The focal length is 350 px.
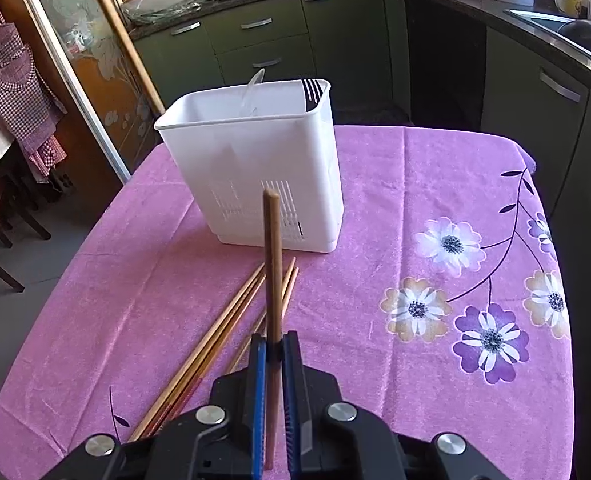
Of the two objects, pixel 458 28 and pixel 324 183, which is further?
pixel 458 28

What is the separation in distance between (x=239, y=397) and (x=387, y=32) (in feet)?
6.162

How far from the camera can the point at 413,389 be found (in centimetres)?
24.6

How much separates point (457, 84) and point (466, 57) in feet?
0.459

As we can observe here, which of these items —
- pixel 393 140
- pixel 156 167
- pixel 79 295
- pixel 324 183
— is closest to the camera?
pixel 324 183

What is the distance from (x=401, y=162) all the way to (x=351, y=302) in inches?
8.39

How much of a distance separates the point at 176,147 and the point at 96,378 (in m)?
0.241

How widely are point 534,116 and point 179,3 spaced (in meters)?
1.606

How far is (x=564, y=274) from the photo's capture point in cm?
67.1

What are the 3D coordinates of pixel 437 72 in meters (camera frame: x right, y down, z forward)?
(0.549, -0.640, 1.161)

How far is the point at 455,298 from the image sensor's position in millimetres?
291

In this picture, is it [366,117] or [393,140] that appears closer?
[393,140]

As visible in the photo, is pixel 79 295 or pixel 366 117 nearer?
pixel 79 295

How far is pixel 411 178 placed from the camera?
0.404m

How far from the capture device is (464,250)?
1.059 ft

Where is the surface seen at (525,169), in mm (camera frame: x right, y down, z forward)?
(301, -96, 383)

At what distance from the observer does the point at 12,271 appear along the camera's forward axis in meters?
1.604

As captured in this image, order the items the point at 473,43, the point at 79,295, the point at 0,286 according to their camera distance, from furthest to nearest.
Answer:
the point at 0,286 > the point at 473,43 > the point at 79,295

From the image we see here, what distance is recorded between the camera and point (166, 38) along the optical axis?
1432 mm

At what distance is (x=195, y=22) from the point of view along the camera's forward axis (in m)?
1.404

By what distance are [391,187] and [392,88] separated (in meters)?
1.642

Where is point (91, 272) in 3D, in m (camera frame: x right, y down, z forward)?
(-0.262, 0.040, 0.399)

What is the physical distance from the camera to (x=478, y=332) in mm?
264
